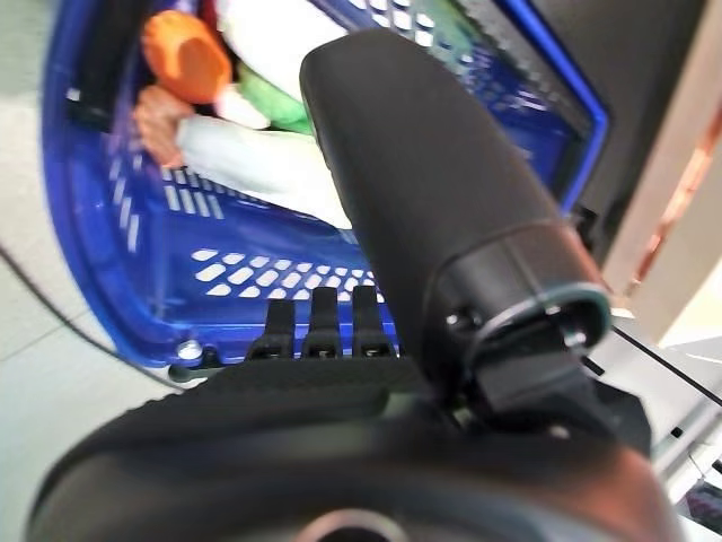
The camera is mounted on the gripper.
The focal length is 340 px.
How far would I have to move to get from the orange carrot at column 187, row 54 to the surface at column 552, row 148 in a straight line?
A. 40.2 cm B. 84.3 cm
A.
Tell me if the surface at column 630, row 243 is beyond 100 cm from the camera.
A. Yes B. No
B.
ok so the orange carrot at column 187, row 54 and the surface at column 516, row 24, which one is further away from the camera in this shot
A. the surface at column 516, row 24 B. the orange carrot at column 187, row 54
B.
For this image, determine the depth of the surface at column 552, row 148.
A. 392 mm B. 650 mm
A.
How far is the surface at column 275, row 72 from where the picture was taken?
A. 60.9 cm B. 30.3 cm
B.
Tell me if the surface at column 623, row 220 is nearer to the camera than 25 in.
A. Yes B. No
A.
